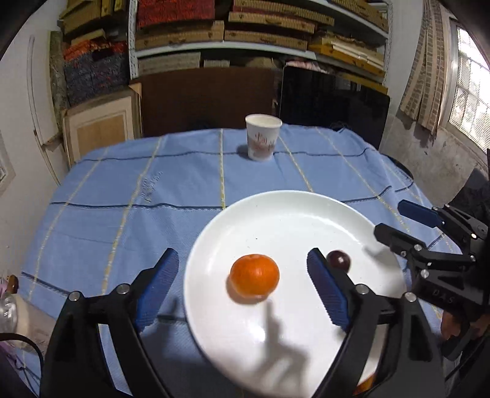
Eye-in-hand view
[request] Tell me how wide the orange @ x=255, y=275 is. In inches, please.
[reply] 1.8
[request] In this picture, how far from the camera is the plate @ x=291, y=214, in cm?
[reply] 25.4
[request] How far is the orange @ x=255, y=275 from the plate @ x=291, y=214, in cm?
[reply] 12.5
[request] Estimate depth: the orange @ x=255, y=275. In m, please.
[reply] 0.152
